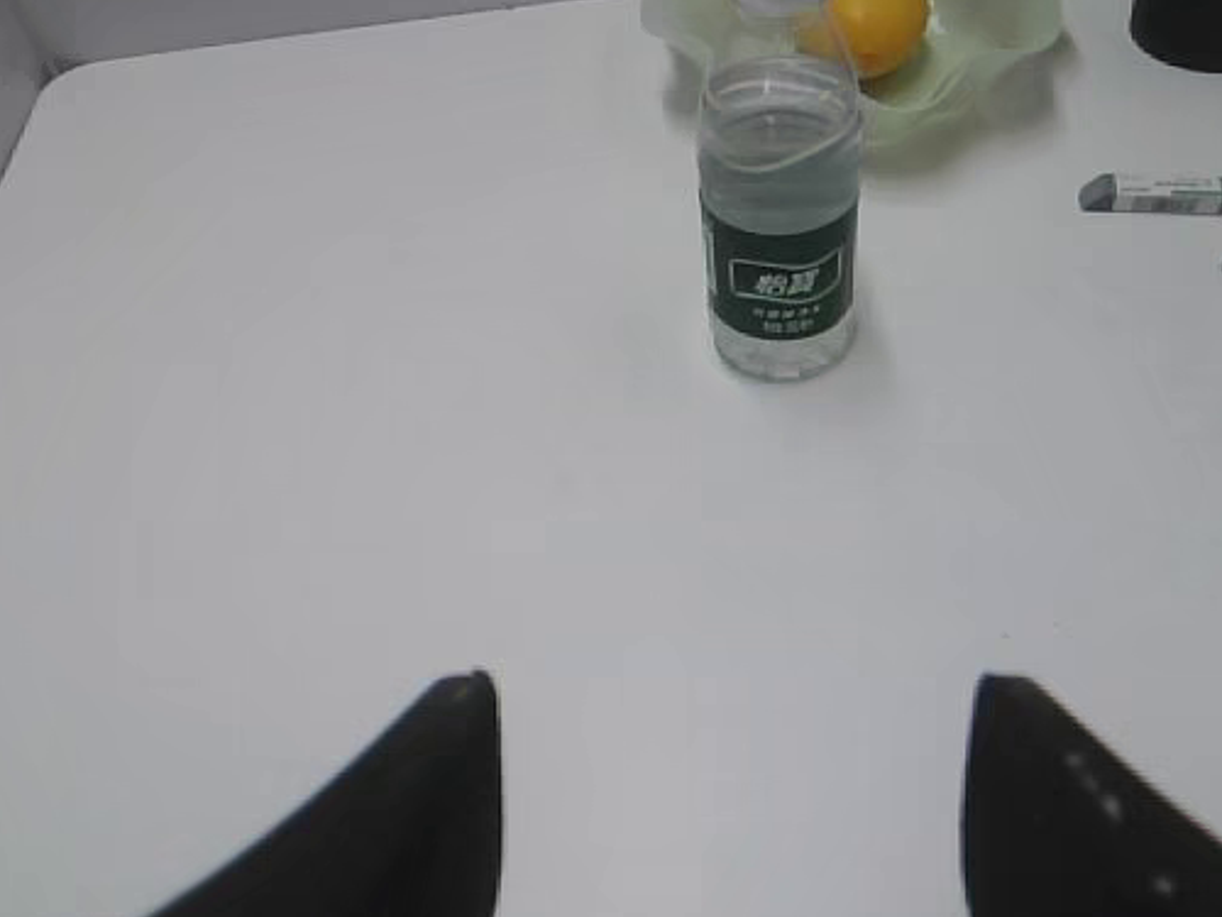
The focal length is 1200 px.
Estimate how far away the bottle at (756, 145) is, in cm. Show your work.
Actual size ≈ 5.5 cm
Opposite edges: (700, 145), (859, 145)
Apparent size = 859 − 700 = 159 px
Depth = focal length × actual size / apparent size = 1200 × 5.5 / 159 = 41.5 cm
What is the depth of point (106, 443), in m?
0.483
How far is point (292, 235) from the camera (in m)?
0.565
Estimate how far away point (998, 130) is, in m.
0.580
